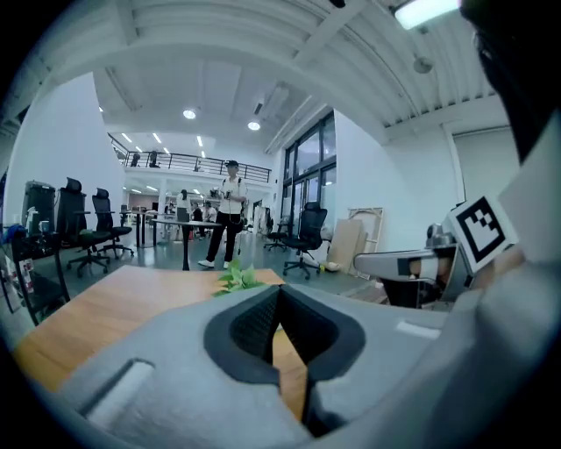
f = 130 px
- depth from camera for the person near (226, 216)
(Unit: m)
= 2.05
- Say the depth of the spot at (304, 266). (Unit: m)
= 2.07
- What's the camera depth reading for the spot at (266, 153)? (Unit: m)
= 6.89
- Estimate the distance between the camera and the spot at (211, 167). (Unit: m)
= 5.84
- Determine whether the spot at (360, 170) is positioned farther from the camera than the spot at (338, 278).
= Yes.
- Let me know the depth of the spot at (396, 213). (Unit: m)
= 1.76
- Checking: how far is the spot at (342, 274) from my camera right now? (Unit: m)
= 2.08
